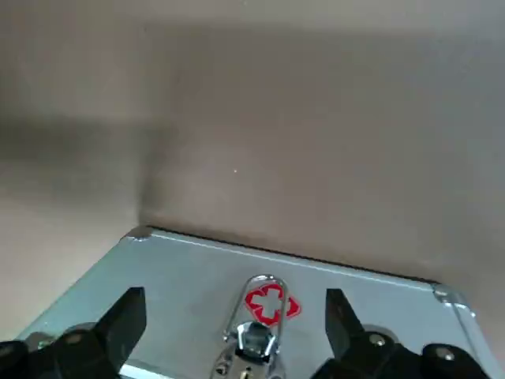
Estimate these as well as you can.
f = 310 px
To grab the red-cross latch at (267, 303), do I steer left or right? right
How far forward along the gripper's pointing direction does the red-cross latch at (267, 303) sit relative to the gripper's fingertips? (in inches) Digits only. 1.0
